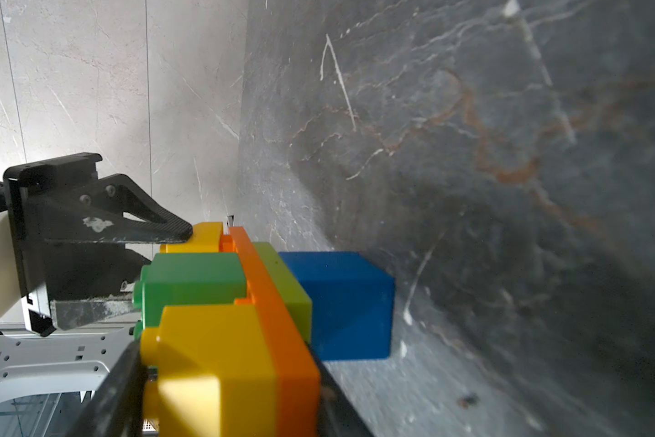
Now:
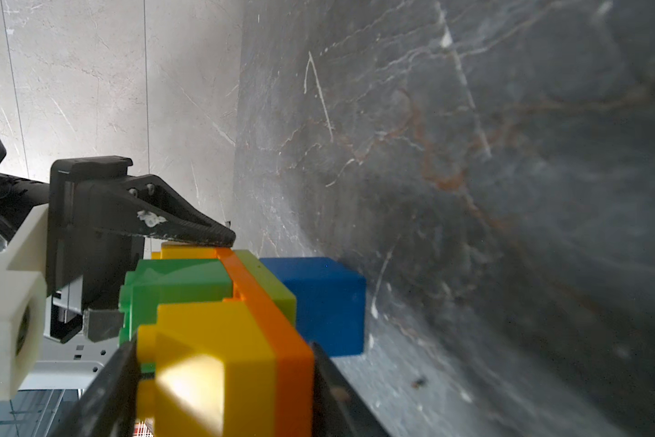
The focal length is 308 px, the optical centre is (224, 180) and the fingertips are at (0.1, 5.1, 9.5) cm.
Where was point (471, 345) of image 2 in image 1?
[542, 364]
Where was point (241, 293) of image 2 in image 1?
[253, 295]
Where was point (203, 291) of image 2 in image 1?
[215, 290]
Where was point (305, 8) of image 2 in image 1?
out of view
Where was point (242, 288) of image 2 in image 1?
[255, 288]
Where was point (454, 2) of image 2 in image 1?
out of view
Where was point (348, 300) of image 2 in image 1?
[376, 302]
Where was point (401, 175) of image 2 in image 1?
[445, 166]
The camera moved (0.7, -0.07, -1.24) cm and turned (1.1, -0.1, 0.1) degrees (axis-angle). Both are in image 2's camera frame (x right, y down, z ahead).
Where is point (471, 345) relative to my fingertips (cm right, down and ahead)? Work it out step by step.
Match in image 1: (542, 364)
Lens distortion: small
Corrected for the turn = (542, 364) rotated by (-1.1, 0.1, -0.1) degrees = (547, 372)
Disparity in x = 547 - 471 = 76 px
Pixels from centre = 547 - 224 = 323 px
Depth = (focal length * move right - pixels from centre * move ahead) / disparity = (308 * 0.7 - 323 * (-1.24)) / 76 = (215.6 - (-400.52)) / 76 = 616.12 / 76 = 8.1 cm
Right of the camera: about 6.5 cm
Down from the camera: about 4.1 cm
Offset = (right, down, depth) - fingertips = (6.5, 4.1, 8.1) - (0.1, 5.1, 9.5) = (6.4, -1.0, -1.4) cm
Would the fingertips close on that exact spot? no
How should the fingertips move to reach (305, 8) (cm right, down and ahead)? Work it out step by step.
Match in image 1: out of view, so can't triangulate
Estimated depth: about 21.2 cm
Right of the camera: about 5.6 cm
Down from the camera: about -11.1 cm
Offset = (right, down, depth) - fingertips = (5.6, -11.1, 21.2) - (0.1, 5.1, 9.5) = (5.5, -16.2, 11.7) cm
Would the fingertips close on that exact spot? no
